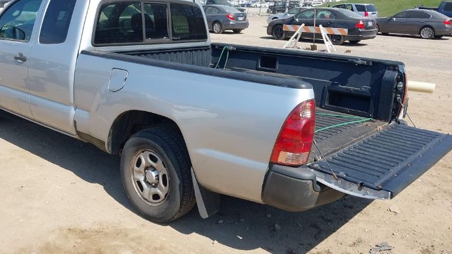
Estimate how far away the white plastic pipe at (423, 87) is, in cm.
501.6
